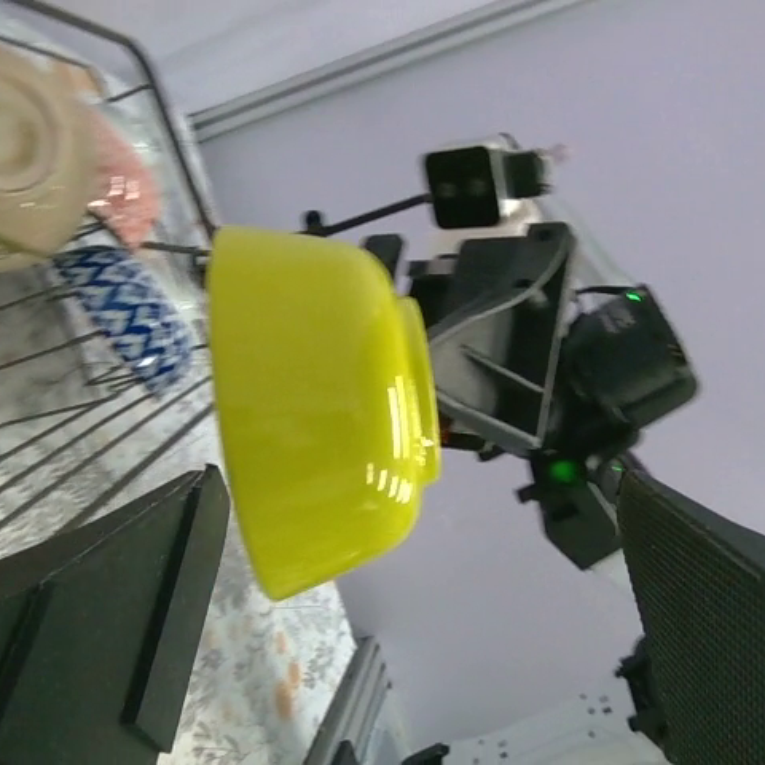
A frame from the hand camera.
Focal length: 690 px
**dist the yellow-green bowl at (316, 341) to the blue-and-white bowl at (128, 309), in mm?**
Just about 293 mm.

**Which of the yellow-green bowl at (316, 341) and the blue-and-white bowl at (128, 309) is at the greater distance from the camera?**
That would be the blue-and-white bowl.

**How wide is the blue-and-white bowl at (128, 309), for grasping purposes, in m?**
Just about 0.046 m.

